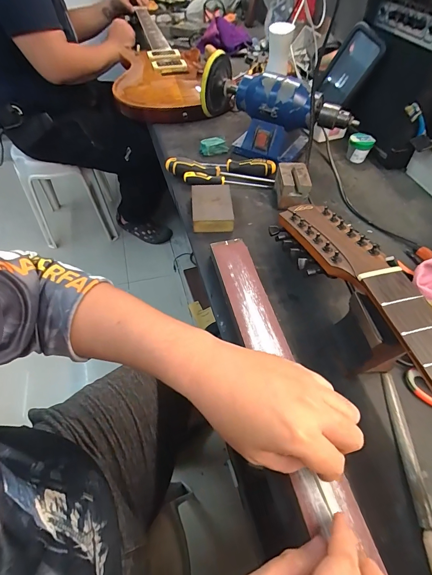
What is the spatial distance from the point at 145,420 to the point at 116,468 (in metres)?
0.077

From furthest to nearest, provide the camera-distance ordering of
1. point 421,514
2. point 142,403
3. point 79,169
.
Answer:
point 79,169
point 142,403
point 421,514

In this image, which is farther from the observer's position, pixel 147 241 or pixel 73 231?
pixel 73 231

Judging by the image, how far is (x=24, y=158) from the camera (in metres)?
1.200

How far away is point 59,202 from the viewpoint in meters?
1.651

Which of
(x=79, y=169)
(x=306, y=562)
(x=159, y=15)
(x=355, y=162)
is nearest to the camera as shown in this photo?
(x=306, y=562)

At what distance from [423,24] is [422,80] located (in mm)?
89

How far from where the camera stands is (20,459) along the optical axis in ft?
1.032

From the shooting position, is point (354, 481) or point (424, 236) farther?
point (424, 236)

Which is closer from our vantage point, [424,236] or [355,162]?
[424,236]

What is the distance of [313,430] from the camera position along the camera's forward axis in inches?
9.11

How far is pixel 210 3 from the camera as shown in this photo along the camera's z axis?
121.9 cm

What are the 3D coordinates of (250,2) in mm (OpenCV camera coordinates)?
(150, -1247, 1321)

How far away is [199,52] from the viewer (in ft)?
3.351

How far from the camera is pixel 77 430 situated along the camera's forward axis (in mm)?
469

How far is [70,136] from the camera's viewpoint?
3.396ft

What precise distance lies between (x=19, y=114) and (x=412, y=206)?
1191 millimetres

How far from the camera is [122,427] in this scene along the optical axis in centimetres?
48.8

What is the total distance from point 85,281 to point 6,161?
196.6cm

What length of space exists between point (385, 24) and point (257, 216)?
0.461 metres

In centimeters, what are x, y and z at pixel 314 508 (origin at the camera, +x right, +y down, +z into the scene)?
(8.8, 19.7, 26.9)

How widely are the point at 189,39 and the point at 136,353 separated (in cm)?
131.1

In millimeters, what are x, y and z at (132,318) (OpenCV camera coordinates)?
(-86, 32, 310)
